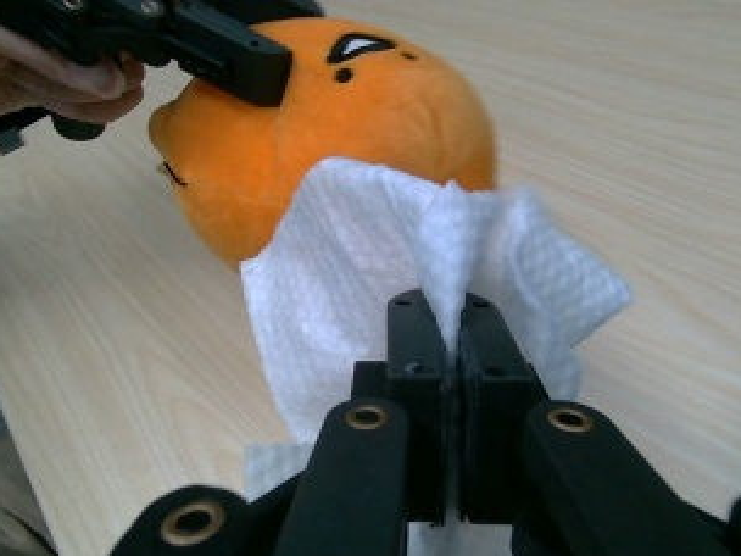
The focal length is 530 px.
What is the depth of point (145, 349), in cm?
27.1
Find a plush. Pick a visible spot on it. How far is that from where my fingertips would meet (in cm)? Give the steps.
Where the fingertips would meet: pixel (426, 323), depth ≈ 11.2 cm
Plush: pixel (369, 110), depth ≈ 16.4 cm
Ahead = object depth - fingertip depth = 16.4 - 11.2 = 5.2 cm
Right of the fingertips ≈ -1.4 cm
Down from the fingertips ≈ -6.3 cm
Straight-line distance = sqrt(ahead^2 + right^2 + down^2) = sqrt(5.2^2 + (-1.4)^2 + (-6.3)^2) = 8.3 cm
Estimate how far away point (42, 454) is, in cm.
24.1
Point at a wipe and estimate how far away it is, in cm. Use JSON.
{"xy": [357, 269], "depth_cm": 12.1}
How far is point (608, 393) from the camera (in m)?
0.203
